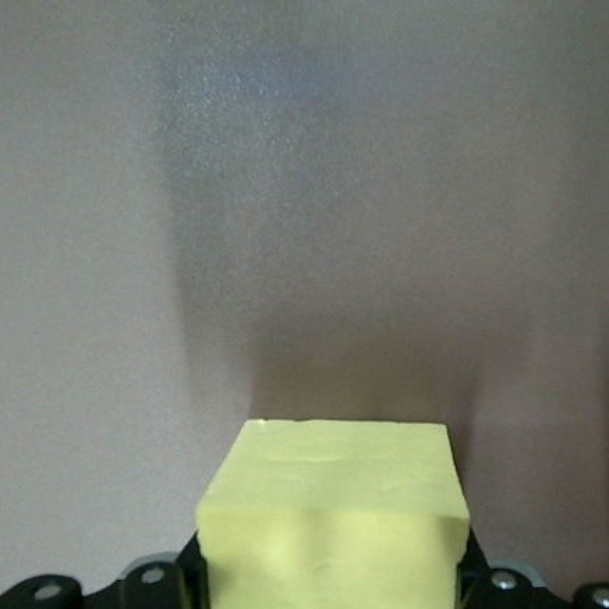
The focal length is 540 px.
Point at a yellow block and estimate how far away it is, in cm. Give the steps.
Pixel: (333, 521)
Opposite edges: (201, 544), (464, 544)
Apparent size = 464 - 201 = 263 px
Physical size ~ 6.0 cm
Distance = focal length * physical size / apparent size = 540 * 6.0 / 263 = 12.3 cm
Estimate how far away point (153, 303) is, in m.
0.167
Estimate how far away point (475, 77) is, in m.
0.158
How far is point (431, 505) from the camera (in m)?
0.125
